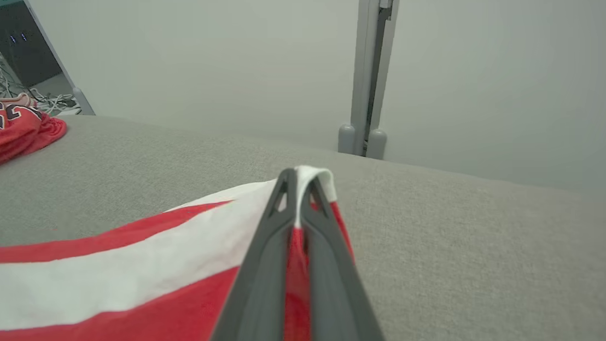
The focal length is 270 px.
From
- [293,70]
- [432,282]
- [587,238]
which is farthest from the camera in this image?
[293,70]

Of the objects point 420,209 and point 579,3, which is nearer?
point 420,209

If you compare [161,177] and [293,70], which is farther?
[293,70]

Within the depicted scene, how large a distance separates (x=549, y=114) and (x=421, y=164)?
0.240 meters

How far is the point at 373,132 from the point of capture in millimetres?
591

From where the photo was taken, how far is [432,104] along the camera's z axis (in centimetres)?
51.7

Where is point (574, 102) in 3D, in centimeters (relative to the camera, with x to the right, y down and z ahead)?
(45.8, -11.4, 42.9)

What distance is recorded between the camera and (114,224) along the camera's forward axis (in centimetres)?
26.2

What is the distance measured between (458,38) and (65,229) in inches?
23.59

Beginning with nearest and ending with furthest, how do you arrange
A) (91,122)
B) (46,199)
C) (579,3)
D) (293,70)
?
(46,199) → (579,3) → (91,122) → (293,70)

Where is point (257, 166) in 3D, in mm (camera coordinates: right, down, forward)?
(-57, -6, 333)

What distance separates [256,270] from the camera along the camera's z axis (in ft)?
0.211

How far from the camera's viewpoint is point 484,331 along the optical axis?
179mm

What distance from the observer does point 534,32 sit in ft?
1.289

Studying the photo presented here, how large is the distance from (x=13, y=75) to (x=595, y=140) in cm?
264.0

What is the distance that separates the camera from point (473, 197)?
0.282 metres

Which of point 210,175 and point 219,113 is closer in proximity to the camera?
point 210,175

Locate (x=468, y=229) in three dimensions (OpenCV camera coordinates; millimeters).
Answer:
(154, 55, 247)

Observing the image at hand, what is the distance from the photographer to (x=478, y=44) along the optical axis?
0.431 metres

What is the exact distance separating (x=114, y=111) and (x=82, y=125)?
1.724 ft

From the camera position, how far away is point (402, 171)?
12.77 inches

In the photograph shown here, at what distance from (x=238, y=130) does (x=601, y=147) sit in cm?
77.4

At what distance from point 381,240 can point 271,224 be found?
18.6cm
